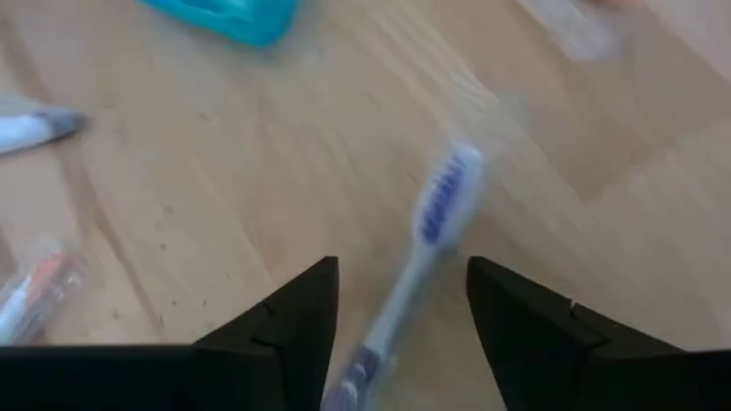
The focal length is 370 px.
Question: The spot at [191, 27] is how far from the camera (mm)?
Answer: 136 mm

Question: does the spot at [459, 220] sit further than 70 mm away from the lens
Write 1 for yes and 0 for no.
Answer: 1

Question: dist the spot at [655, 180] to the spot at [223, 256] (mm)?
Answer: 129 mm

